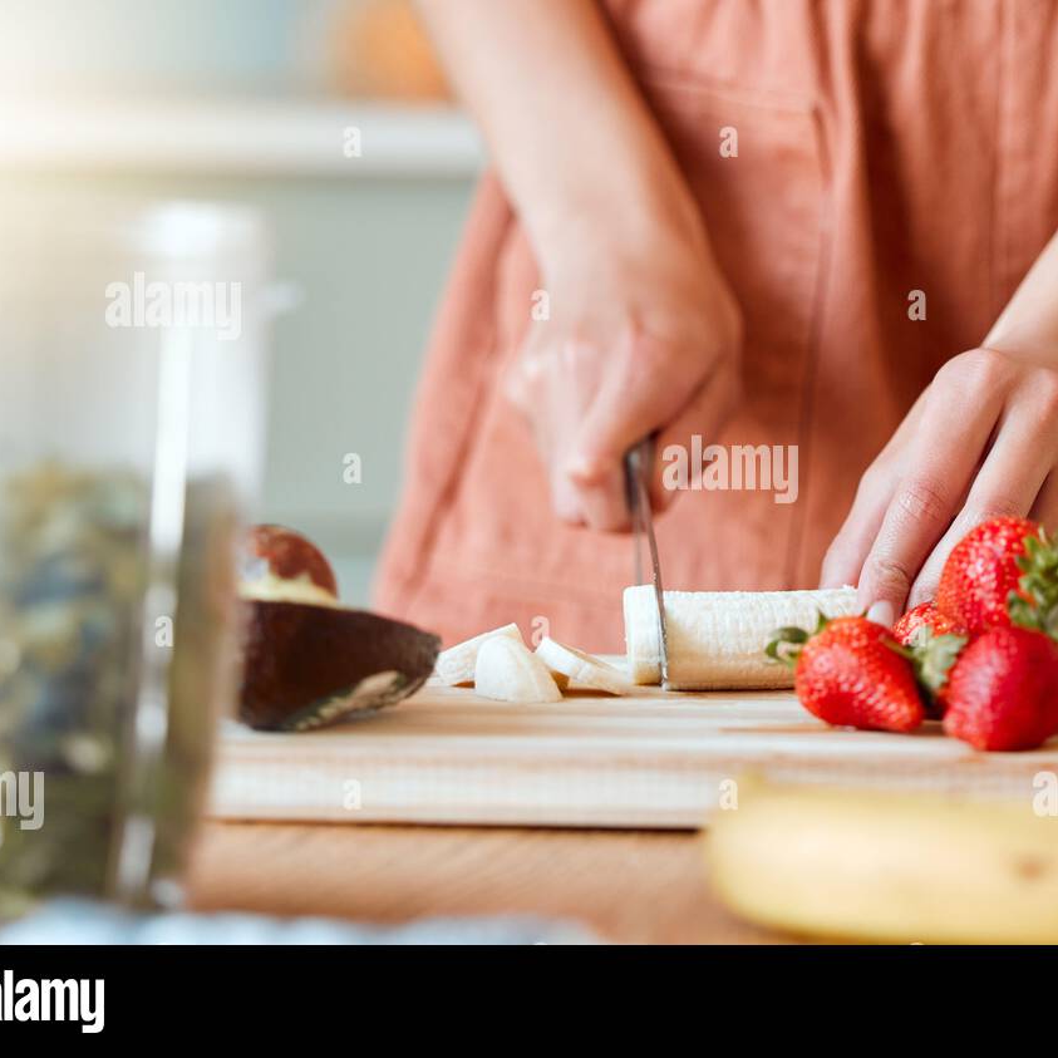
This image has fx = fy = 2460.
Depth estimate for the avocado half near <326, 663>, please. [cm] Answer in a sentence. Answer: The avocado half near <326, 663> has a depth from the camera of 78.7 cm.
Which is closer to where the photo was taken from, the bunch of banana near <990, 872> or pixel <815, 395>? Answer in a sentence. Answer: In the comparison between the bunch of banana near <990, 872> and pixel <815, 395>, the closer to the camera is the bunch of banana near <990, 872>.
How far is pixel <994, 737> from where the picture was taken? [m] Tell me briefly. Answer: The distance from the camera to pixel <994, 737> is 0.751 m.
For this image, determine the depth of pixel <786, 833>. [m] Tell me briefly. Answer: The depth of pixel <786, 833> is 0.603 m.
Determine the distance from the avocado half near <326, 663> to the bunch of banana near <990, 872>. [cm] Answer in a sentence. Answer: The bunch of banana near <990, 872> lies at a distance from the avocado half near <326, 663> of about 28.3 cm.
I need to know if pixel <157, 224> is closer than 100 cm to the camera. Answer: Yes.
